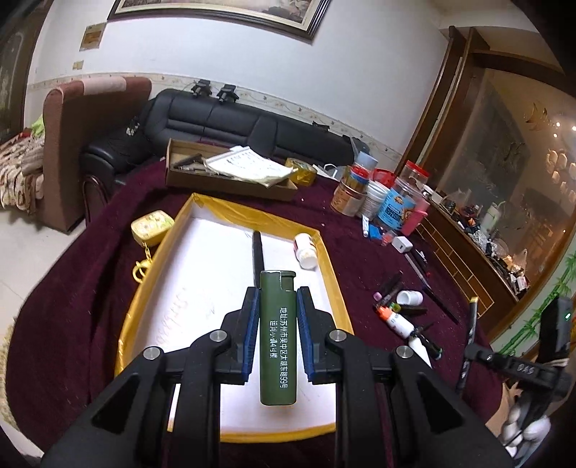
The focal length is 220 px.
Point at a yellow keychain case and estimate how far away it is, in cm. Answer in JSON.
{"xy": [150, 223], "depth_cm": 28.5}
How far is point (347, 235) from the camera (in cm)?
52.2
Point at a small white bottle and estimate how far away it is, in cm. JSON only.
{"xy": [306, 250], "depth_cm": 35.3}
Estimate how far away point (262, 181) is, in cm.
45.0
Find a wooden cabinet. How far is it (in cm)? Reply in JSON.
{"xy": [468, 252], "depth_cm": 85.8}
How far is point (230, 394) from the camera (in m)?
0.165
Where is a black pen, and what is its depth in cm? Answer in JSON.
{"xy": [257, 252], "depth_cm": 33.1}
